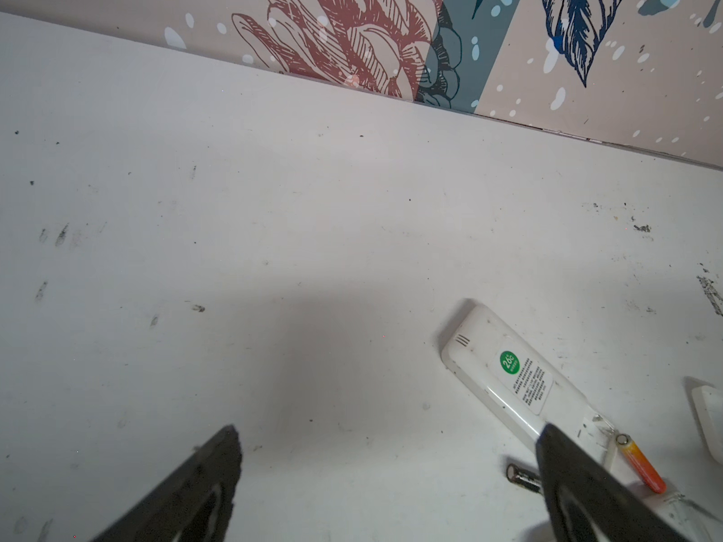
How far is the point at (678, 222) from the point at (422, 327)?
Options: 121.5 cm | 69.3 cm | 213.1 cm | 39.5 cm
39.5 cm
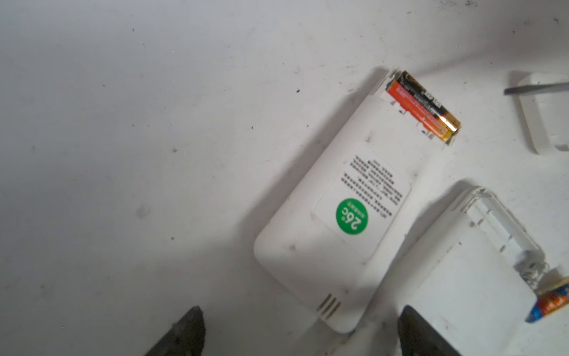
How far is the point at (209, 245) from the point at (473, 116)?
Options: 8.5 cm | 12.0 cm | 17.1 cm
17.1 cm
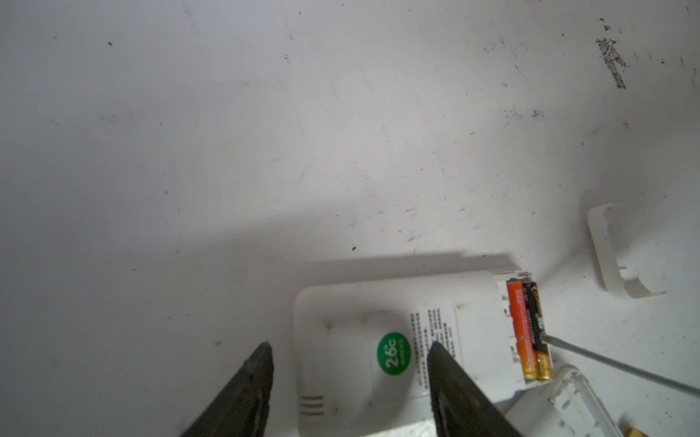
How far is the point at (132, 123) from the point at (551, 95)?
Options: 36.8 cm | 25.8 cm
25.8 cm
